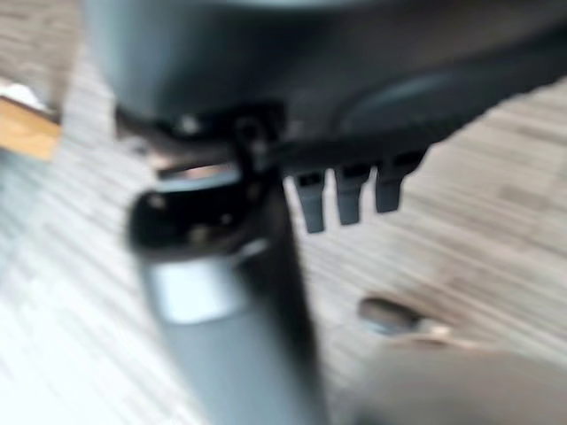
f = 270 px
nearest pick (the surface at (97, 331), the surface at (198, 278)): the surface at (198, 278)
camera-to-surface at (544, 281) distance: 19.6in
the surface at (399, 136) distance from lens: 3.0in
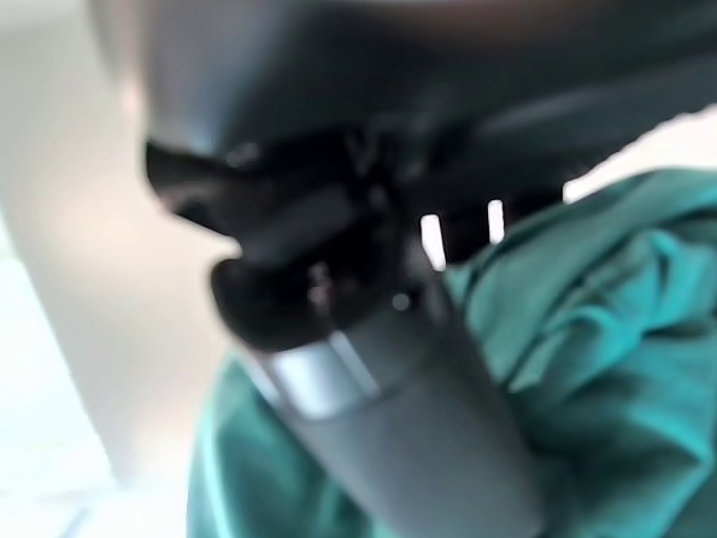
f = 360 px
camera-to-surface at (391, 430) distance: 2.7in
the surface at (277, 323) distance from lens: 2.6in
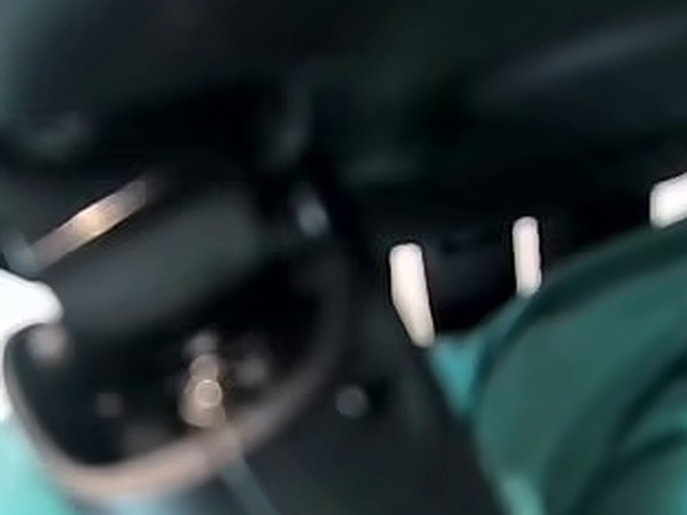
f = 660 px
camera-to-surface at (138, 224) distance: 2.4in
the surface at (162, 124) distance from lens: 2.4in
